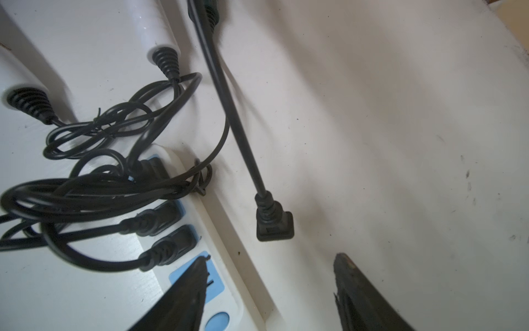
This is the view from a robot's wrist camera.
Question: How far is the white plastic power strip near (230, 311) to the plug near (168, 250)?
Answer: approx. 6.8 centimeters

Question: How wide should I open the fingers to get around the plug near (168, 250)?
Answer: approx. 1.9 centimeters

